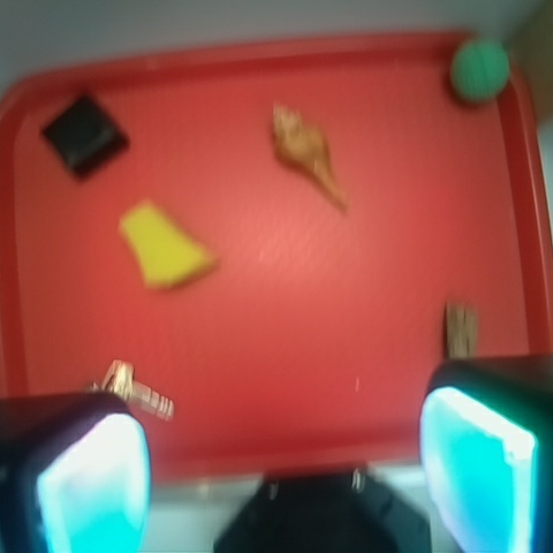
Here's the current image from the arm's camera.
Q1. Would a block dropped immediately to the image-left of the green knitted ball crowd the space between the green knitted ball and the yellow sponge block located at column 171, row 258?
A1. yes

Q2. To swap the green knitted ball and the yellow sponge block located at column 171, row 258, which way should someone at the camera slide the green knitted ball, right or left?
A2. left

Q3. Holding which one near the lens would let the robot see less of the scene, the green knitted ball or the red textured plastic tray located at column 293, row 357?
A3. the red textured plastic tray

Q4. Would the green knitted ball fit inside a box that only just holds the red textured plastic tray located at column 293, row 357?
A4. yes

